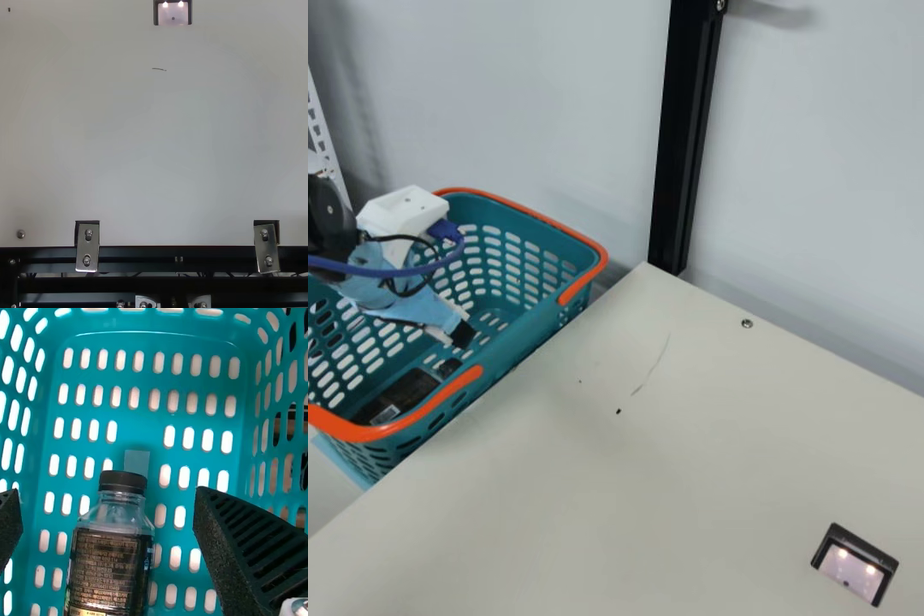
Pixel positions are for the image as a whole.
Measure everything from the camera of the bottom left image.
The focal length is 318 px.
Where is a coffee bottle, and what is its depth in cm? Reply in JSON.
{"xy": [107, 608], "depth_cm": 22.7}
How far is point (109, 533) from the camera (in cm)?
23.2
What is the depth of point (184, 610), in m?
0.292
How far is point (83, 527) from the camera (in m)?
0.239
